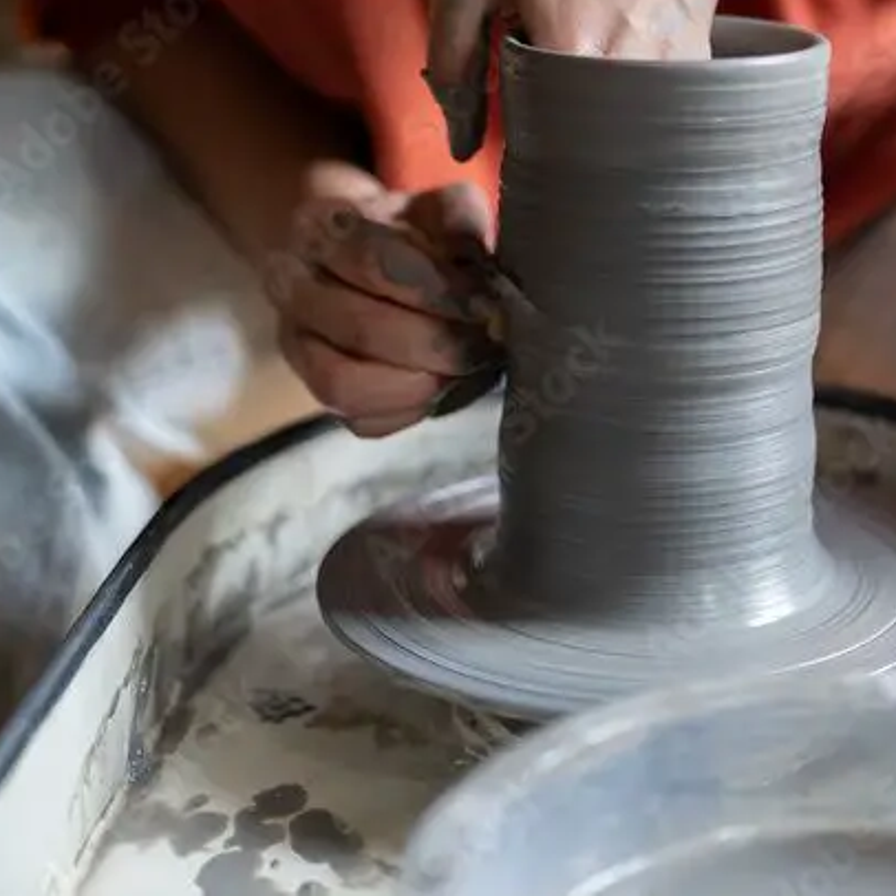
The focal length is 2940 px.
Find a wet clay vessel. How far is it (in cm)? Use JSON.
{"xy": [656, 416], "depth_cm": 97.9}
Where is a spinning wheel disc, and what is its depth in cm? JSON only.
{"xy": [596, 663], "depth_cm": 96.5}
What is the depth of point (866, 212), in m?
1.157
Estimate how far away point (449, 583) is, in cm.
101.8
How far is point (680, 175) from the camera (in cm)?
95.3
